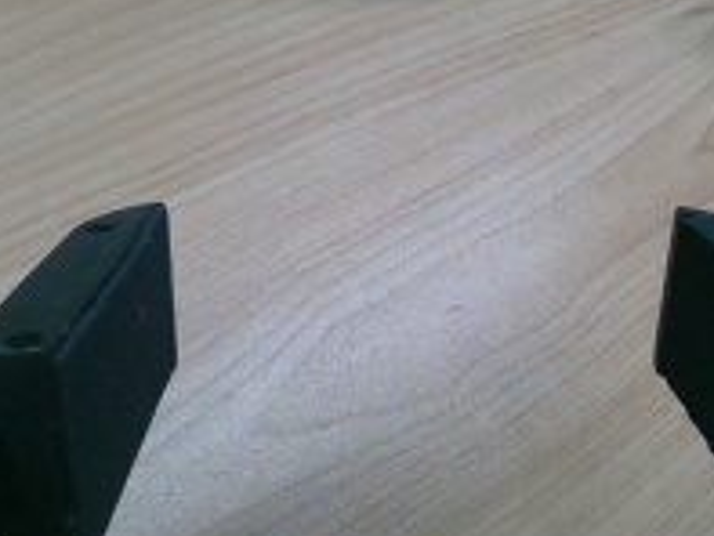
Q1. Using depth, how far is the surface at (x=378, y=67) from the surface at (x=70, y=280) in inches? Round it. Answer in JSON.
A1. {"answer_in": 5}

Q2. How far is the surface at (x=632, y=81) from where the picture was taken in inches? Round it. Answer in JSON.
A2. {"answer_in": 8}

Q3. How far back from the lens is the surface at (x=70, y=280) in inches? Round it. Answer in JSON.
A3. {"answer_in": 3}

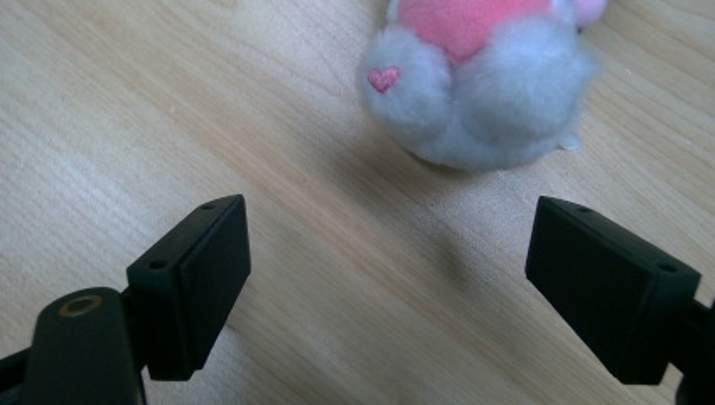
Q4. Using depth, how far is the surface at (x=660, y=26) from the plush toy @ (x=484, y=80) in inches? Round it. Answer in JSON.
A4. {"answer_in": 5}

Q5. How far is the surface at (x=702, y=174) from where the picture was taken in inches? Round it. Answer in JSON.
A5. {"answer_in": 5}

Q6. How far back from the lens is the surface at (x=361, y=154) in inches? Round it. Answer in JSON.
A6. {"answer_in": 5}

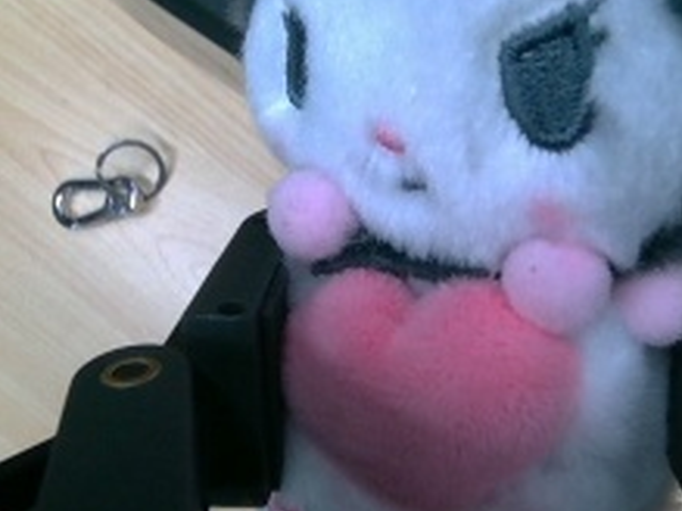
Q7. How far is the plush toy @ (x=496, y=169) from where the picture was taken in inches? Round it. Answer in JSON.
A7. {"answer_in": 3}

Q8. How far back from the lens is the surface at (x=384, y=207) in inches? Round it. Answer in JSON.
A8. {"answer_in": 3}

